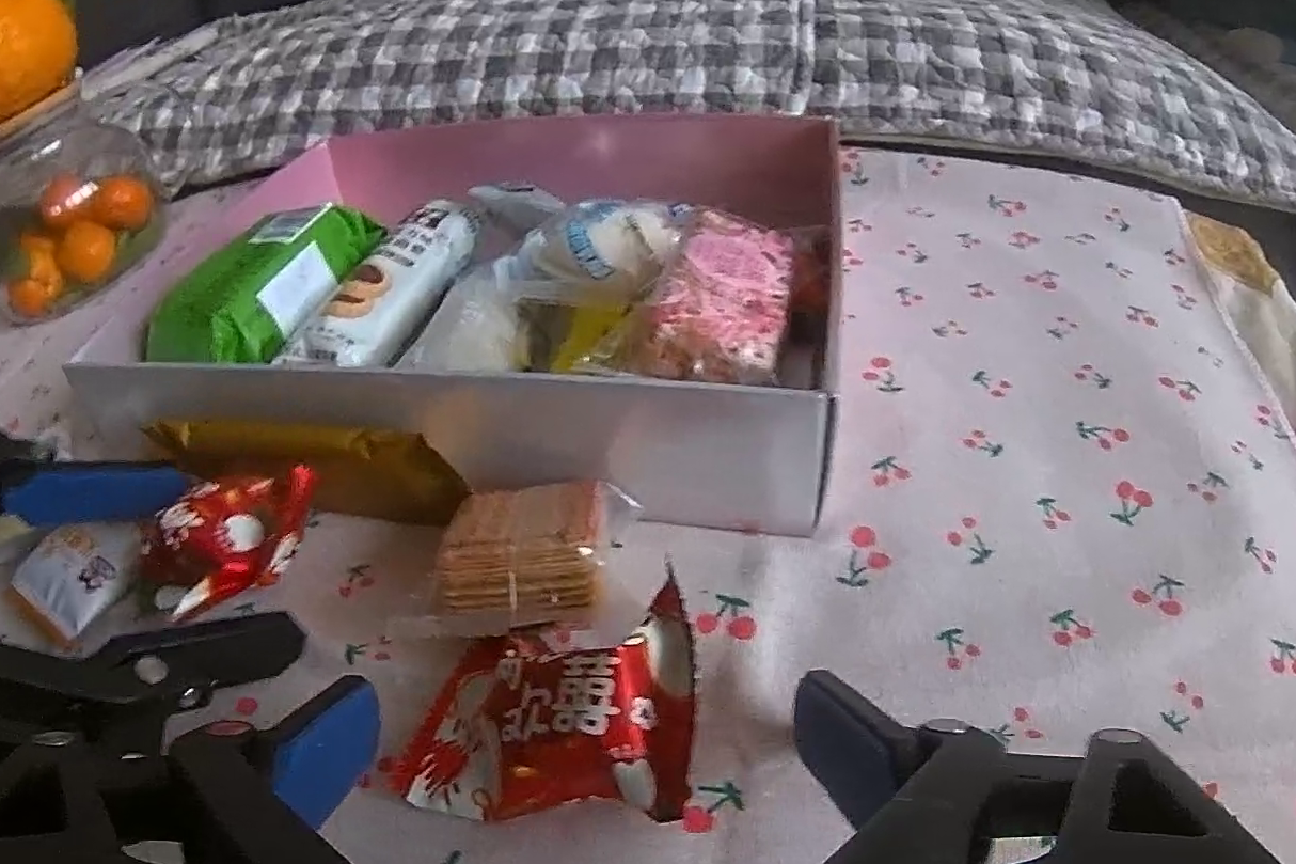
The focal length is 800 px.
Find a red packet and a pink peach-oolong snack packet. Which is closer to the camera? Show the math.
Red packet: at (532, 722), depth ≈ 14.0 cm
Pink peach-oolong snack packet: at (715, 316), depth ≈ 19.6 cm
Comparison: 14.0 < 19.6
Closer to the camera: red packet
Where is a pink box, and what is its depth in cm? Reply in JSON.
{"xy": [704, 456], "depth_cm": 18.8}
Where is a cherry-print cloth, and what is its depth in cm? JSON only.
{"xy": [1107, 495], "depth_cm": 19.3}
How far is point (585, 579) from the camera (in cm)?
16.2
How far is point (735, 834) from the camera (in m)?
0.15
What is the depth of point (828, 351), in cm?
17.9
